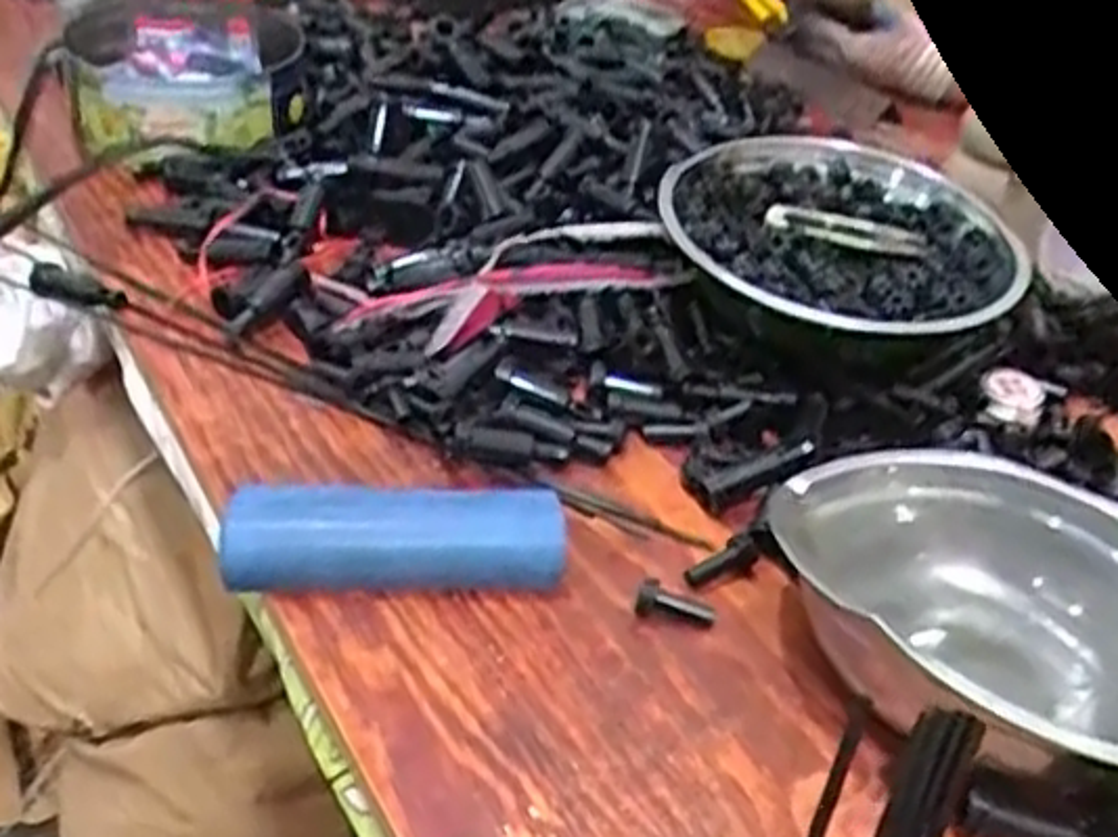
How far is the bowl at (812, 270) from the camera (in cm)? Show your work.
Opposite edges: (659, 185), (1029, 287)
Actual span ≈ 24.5 cm
Span in pixels = √((1029 − 659)² + (287 − 185)²) = 384 px
Focal length ≈ 1170 px
Distance = focal length × actual span ÷ span in pixels = 1170 × 24.5 ÷ 384 = 74.6 cm
